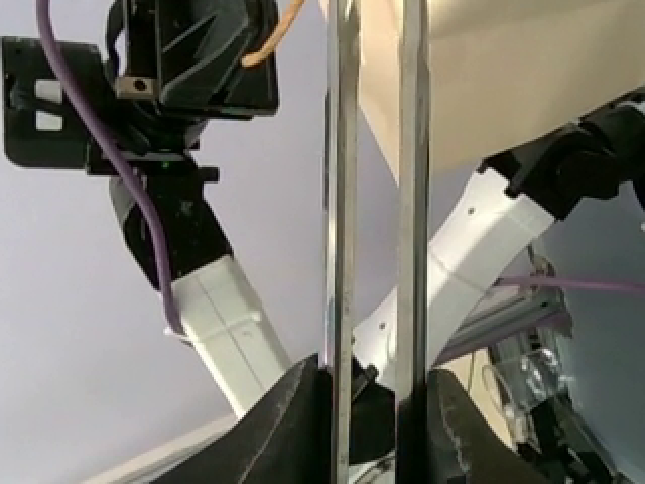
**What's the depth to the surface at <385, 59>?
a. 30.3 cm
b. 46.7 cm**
a

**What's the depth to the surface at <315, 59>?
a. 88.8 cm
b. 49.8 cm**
a

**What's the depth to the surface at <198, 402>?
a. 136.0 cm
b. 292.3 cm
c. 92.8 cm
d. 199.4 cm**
c

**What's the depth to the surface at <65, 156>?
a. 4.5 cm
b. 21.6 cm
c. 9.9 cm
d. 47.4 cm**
d

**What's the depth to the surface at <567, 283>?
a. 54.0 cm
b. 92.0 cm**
b

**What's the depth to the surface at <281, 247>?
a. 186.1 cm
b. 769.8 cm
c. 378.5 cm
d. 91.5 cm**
d

